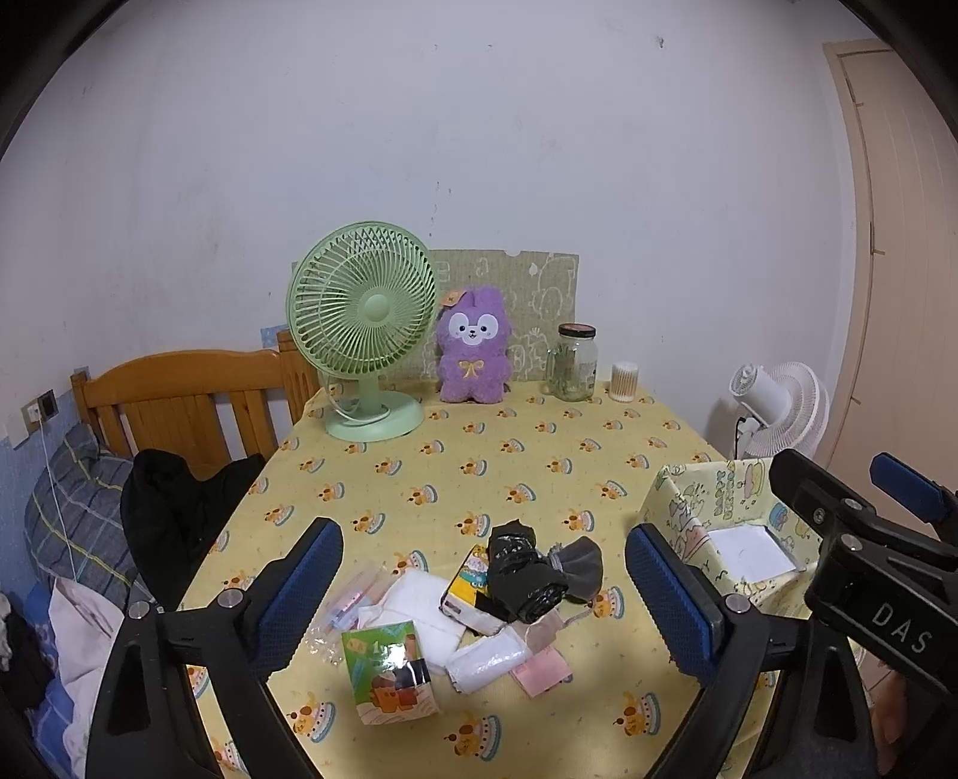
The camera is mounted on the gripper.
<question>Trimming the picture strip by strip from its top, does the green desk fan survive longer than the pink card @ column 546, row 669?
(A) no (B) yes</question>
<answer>(A) no</answer>
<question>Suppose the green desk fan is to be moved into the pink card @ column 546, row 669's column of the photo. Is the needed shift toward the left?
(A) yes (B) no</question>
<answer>(B) no</answer>
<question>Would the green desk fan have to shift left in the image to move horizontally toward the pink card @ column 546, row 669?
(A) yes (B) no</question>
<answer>(B) no</answer>
